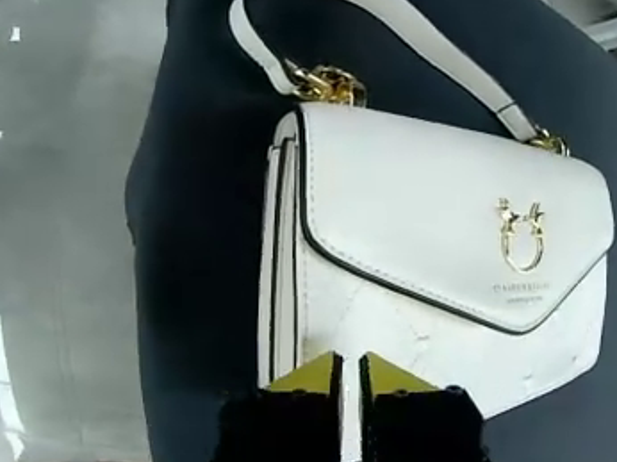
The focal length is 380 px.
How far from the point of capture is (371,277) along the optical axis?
0.12 m

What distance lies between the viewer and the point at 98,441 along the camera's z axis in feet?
2.73

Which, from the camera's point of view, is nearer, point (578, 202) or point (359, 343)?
point (359, 343)

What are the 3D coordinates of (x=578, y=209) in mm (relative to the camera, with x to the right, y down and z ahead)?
(138, -10, 158)

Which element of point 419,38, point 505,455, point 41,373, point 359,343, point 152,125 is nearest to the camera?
point 359,343

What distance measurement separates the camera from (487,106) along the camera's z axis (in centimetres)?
20.4

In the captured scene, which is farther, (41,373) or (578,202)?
(41,373)

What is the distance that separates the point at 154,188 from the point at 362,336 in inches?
4.22

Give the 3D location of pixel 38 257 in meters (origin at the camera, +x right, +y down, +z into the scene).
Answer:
(-0.688, 0.071, 0.776)

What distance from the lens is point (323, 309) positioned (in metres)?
0.12

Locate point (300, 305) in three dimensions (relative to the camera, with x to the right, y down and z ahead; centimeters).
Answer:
(-0.3, 2.4, 11.7)

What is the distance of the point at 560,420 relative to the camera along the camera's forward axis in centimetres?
27.1

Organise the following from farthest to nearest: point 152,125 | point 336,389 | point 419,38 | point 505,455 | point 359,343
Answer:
point 505,455 → point 419,38 → point 152,125 → point 359,343 → point 336,389

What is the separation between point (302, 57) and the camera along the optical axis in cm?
17.1

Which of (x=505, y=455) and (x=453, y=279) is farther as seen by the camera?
(x=505, y=455)

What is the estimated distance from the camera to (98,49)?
77.2 centimetres

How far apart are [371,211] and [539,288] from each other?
0.290 feet

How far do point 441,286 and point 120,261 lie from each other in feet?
2.87

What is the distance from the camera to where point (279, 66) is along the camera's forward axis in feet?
0.47

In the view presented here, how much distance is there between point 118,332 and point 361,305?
907mm

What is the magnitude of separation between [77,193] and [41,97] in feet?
0.91

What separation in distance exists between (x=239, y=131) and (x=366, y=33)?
87 millimetres

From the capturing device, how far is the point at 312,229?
114 millimetres
